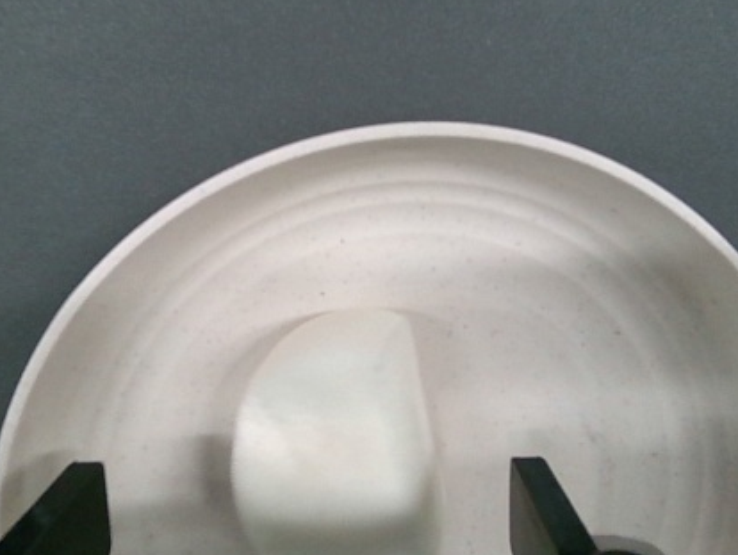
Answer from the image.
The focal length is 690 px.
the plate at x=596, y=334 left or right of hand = right
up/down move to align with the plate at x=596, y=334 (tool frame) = up by 3.7 centimetres
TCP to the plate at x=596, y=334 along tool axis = 1.8 centimetres
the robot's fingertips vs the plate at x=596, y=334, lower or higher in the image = lower
